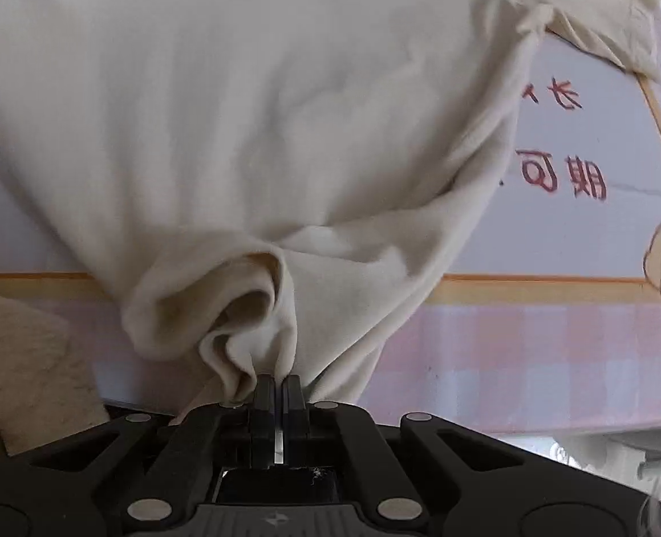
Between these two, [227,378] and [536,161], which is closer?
[227,378]

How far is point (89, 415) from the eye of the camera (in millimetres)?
131

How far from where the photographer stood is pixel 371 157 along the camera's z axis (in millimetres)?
188

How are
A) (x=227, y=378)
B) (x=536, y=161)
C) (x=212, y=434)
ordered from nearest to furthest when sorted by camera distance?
(x=212, y=434)
(x=227, y=378)
(x=536, y=161)

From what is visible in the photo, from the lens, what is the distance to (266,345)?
0.145m

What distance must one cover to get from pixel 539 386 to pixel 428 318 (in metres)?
0.066

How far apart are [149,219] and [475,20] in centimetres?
24.1

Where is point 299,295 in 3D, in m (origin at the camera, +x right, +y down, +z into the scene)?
(-0.012, 0.010, 0.160)

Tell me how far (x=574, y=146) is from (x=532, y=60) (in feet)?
0.224

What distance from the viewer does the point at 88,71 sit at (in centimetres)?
18.7

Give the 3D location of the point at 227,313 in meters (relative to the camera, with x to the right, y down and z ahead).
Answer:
(-0.035, 0.016, 0.144)

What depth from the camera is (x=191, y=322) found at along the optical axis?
0.464ft

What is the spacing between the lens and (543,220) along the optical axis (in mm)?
205

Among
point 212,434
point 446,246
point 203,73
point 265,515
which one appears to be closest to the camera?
point 265,515

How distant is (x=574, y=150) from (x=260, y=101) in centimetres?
18.4

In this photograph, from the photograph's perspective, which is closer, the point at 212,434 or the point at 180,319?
the point at 212,434

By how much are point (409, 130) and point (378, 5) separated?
9.2 cm

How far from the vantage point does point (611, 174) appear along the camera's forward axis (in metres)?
0.219

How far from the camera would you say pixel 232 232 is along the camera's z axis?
16.6 cm

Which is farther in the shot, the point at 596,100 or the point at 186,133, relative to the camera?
the point at 596,100

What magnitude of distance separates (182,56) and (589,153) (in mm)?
242

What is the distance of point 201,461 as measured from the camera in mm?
66

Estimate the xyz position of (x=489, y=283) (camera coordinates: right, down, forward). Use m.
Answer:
(0.077, 0.006, 0.195)
